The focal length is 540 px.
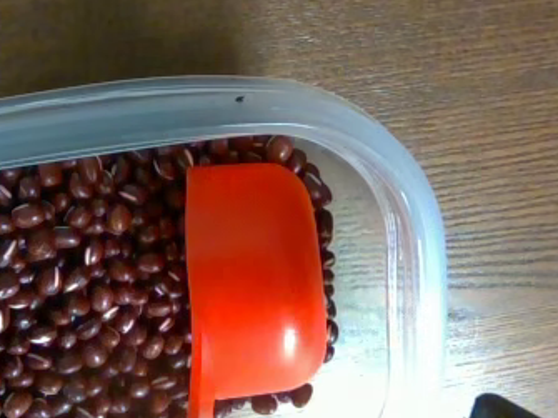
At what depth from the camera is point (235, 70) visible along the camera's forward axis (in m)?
0.174

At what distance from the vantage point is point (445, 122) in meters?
0.197

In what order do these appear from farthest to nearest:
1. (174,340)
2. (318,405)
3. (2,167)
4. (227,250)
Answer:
(318,405), (174,340), (227,250), (2,167)

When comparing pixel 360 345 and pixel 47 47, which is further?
pixel 360 345

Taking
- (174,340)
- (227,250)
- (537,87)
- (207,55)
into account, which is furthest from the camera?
(537,87)

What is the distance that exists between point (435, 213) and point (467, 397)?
0.494 ft

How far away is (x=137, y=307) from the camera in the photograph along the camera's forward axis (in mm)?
139

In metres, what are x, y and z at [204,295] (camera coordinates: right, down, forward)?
(-0.017, 0.019, 0.119)

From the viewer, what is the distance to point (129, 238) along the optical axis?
0.136 metres

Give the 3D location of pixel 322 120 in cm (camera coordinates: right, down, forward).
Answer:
(0.8, -1.7, 10.7)

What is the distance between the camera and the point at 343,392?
0.736ft

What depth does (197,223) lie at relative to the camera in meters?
0.123

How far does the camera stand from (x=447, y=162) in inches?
7.94

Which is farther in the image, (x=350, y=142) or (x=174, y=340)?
(x=174, y=340)

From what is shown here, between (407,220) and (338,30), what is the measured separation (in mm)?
84

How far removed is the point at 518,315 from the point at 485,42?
0.110 meters

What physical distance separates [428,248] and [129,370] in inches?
3.26

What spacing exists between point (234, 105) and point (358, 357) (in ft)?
0.488

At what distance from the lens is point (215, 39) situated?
0.170 metres

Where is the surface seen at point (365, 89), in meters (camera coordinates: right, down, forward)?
(0.028, -0.040, 0.186)

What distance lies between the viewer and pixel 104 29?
0.160 meters

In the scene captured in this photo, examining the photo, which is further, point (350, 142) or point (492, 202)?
point (492, 202)

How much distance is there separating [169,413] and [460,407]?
144 millimetres
